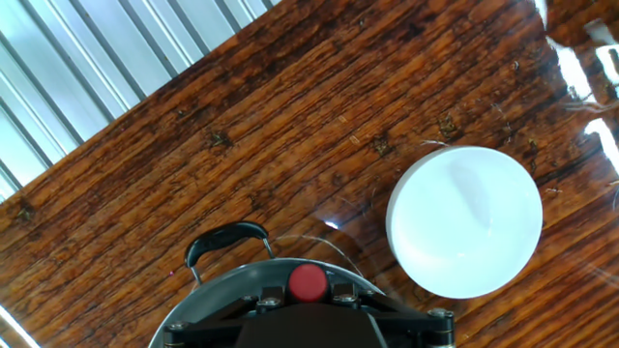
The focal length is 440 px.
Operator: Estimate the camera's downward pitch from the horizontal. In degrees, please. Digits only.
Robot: 79
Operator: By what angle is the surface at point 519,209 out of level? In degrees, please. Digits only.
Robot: 58
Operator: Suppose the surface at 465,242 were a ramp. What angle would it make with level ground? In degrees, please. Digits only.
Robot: 11
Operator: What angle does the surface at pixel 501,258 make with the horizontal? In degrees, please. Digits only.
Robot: 62
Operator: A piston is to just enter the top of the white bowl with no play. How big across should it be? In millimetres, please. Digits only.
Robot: 142
